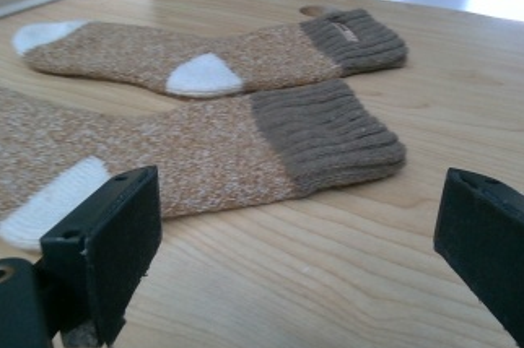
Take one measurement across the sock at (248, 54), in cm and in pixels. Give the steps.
True span ~ 29.8 cm
Edge pixels: (29, 63), (406, 48)
Apparent span = sqrt((406 - 29)**2 + (63 - 48)**2) = 377 px
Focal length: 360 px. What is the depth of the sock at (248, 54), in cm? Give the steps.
Distance = focal length * true span / apparent span = 360 * 29.8 / 377 = 28.5 cm
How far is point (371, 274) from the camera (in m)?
0.143
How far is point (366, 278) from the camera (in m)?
0.142
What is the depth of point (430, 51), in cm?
32.0
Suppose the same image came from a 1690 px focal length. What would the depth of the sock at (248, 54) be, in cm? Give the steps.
Distance = focal length * true span / apparent span = 1690 * 29.8 / 377 = 133.6 cm
